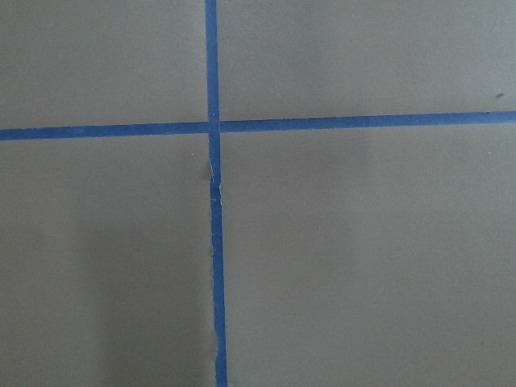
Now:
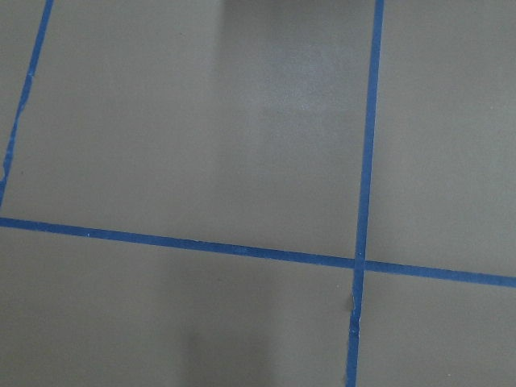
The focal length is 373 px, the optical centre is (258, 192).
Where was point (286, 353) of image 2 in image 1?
[145, 235]
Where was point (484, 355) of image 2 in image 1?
[355, 202]
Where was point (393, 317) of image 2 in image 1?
[255, 178]
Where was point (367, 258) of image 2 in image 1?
[221, 119]
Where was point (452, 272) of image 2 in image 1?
[315, 120]
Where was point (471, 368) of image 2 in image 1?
[342, 217]
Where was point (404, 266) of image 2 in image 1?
[263, 121]
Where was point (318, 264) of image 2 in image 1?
[168, 134]
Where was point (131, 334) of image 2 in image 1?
out of view
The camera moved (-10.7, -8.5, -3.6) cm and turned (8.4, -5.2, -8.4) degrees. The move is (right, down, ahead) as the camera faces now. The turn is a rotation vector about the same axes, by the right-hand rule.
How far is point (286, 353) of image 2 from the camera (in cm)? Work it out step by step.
In image 1: (145, 235)
Lens distortion: small
With the camera's turn undone = (145, 235) rotated by (-8.4, 5.2, 8.4) degrees = (170, 275)
Shift in x = 170 - 286 = -116 px
Pixels from centre = 170 - 258 = -88 px
Depth = (focal length * move right - pixels from centre * move ahead) / shift = (373 * (-10.7) - (-88) * (-3.6)) / (-116) = (-3991.1 - 316.8) / (-116) = -4307.9 / (-116) = 37.1 cm
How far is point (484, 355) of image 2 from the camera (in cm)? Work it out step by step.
In image 1: (355, 202)
Lens distortion: small
With the camera's turn undone = (355, 202) rotated by (-8.4, 5.2, 8.4) degrees = (387, 276)
Shift in x = 387 - 484 = -97 px
Pixels from centre = 387 - 258 = 129 px
Depth = (focal length * move right - pixels from centre * move ahead) / shift = (373 * (-10.7) - 129 * (-3.6)) / (-97) = (-3991.1 - (-464.4)) / (-97) = -3526.7 / (-97) = 36.4 cm
